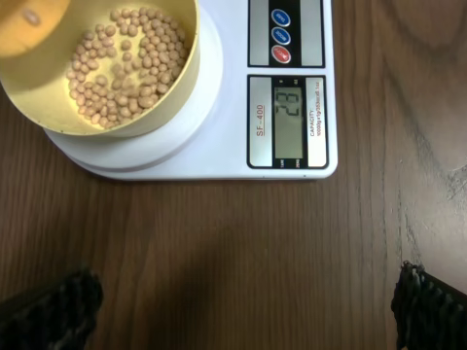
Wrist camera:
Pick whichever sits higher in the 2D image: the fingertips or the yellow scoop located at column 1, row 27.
the yellow scoop located at column 1, row 27

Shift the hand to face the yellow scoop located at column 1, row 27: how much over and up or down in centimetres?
left 11.3, up 7.0

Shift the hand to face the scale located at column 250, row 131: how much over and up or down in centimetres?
right 0.1, up 0.3

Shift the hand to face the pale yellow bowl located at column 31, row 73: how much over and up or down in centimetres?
left 13.4, up 4.4

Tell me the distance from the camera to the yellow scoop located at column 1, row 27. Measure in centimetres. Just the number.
14.3

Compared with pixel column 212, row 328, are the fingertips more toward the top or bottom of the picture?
top

